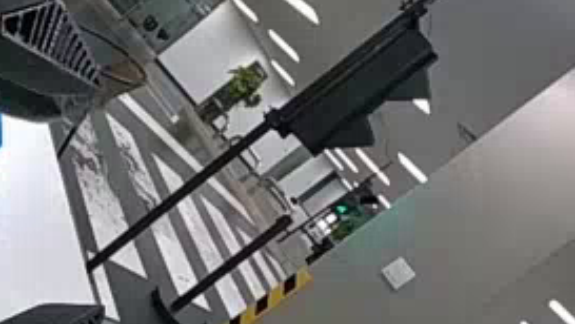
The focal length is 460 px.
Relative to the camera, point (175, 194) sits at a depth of 2.039 m.
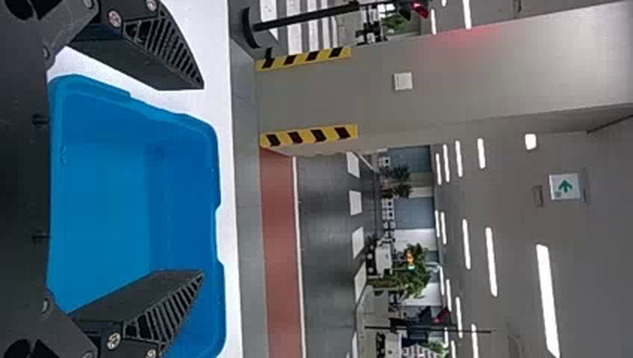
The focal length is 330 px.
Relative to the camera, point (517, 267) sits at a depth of 4.840 m.
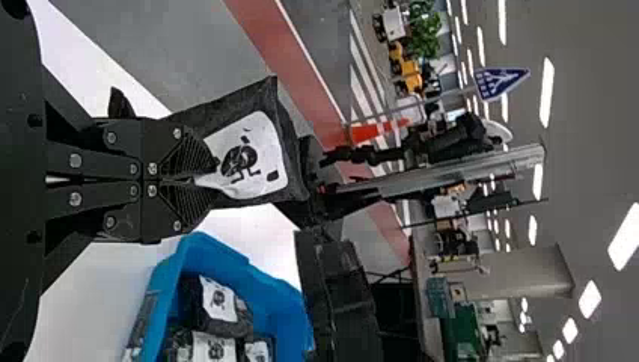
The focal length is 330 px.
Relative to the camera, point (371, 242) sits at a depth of 4.045 m.
